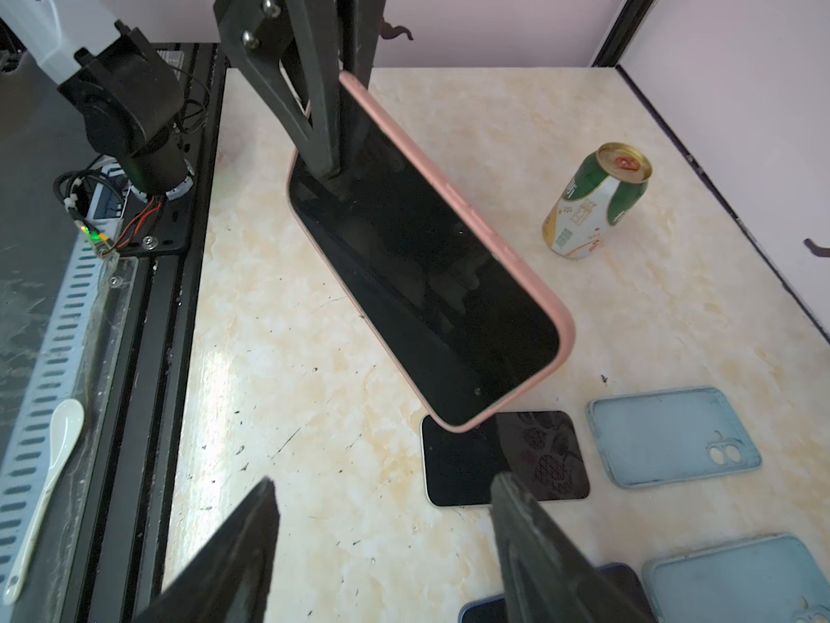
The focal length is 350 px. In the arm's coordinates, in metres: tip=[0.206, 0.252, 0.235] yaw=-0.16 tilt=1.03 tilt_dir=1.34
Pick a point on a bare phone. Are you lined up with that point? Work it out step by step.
Bare phone: pixel (460, 464)
Spot straight below the gripper: (354, 522)
Error right in the picture ≈ 0.090 m
Error up in the picture ≈ 0.041 m
Picture right, in the arm's axes = (cos(yaw), sin(yaw)) = (cos(-0.16), sin(-0.16)) = (0.987, -0.159)
Picture up, in the arm's axes = (-sin(yaw), cos(yaw)) = (0.159, 0.987)
Move = error right * picture right + error up * picture up = 0.090 * (0.987, -0.159) + 0.041 * (0.159, 0.987) = (0.095, 0.026) m
Target = tip + move = (0.206, 0.252) + (0.095, 0.026) = (0.301, 0.278) m
Length of the move = sqrt(0.095^2 + 0.026^2) = 0.098 m
Lined up (within 0.02 m)? 0.098 >= 0.02, so no
